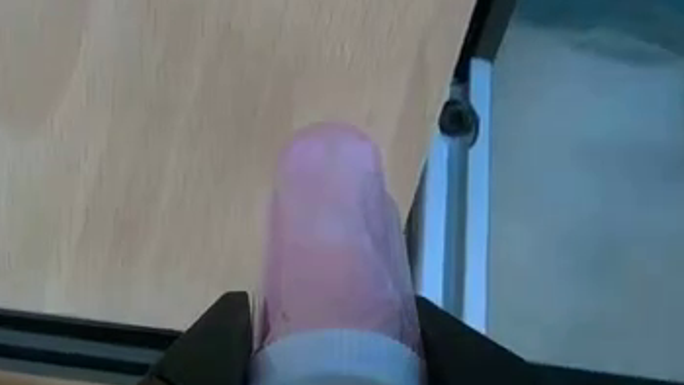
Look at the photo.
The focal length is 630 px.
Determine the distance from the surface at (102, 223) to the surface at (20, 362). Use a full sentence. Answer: The vector from the surface at (102, 223) to the surface at (20, 362) has a length of 5.8 cm.
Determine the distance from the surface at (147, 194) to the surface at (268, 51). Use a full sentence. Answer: The vector from the surface at (147, 194) to the surface at (268, 51) has a length of 4.6 cm.
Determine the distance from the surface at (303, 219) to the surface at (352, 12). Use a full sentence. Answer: The vector from the surface at (303, 219) to the surface at (352, 12) has a length of 5.1 cm.
